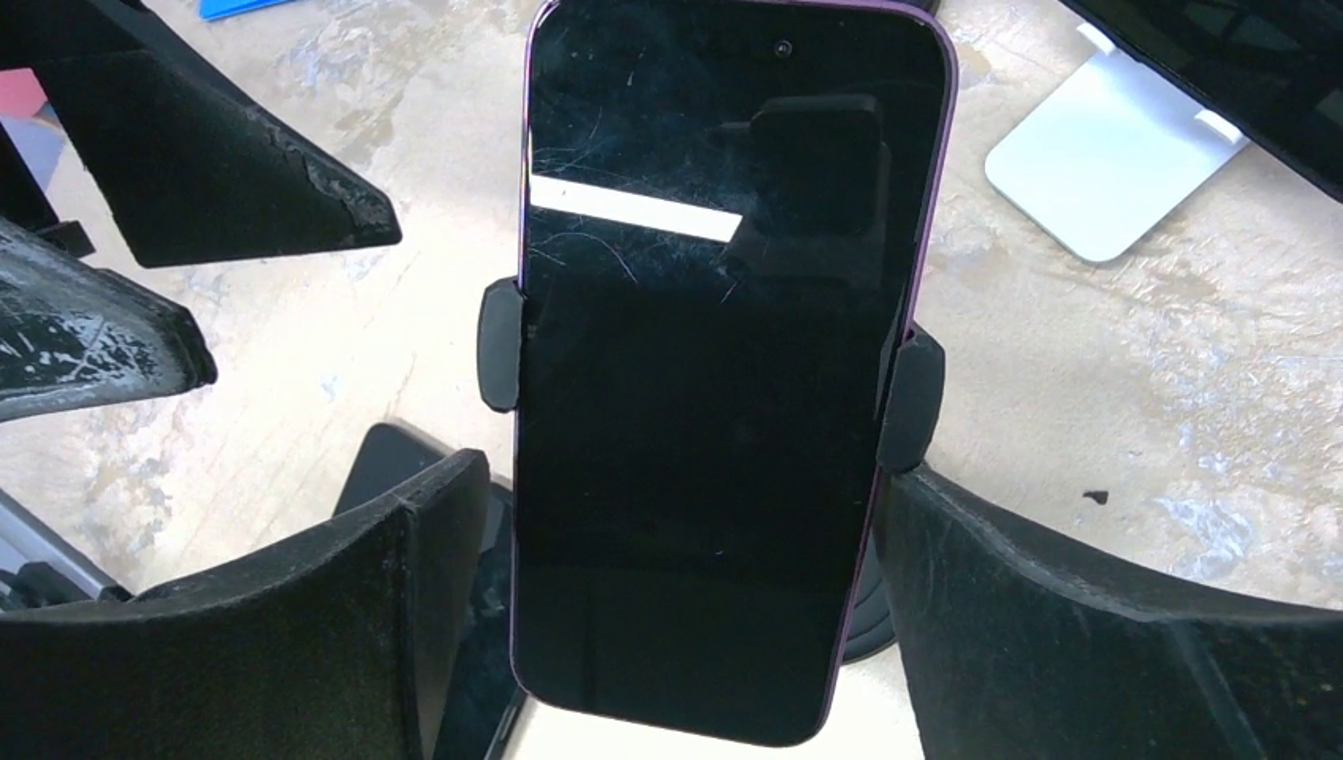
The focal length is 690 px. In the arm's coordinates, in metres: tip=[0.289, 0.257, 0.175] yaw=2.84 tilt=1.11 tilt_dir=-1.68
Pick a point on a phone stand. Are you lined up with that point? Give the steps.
Phone stand: at (1117, 146)
Going straight down, the gripper lands at: (676, 461)
Error right in the picture ≈ 0.127 m
Error up in the picture ≈ 0.131 m
Picture right, in the arm's axes = (cos(yaw), sin(yaw)) = (cos(2.84), sin(2.84)) = (-0.955, 0.297)
Picture up, in the arm's axes = (-sin(yaw), cos(yaw)) = (-0.297, -0.955)
Move = error right * picture right + error up * picture up = 0.127 * (-0.955, 0.297) + 0.131 * (-0.297, -0.955) = (-0.160, -0.087) m
Goal = tip + move = (0.289, 0.257) + (-0.160, -0.087) = (0.129, 0.170) m
Length of the move = sqrt((-0.160)^2 + (-0.087)^2) = 0.182 m
Lined up (within 0.02 m)? 0.182 >= 0.02, so no
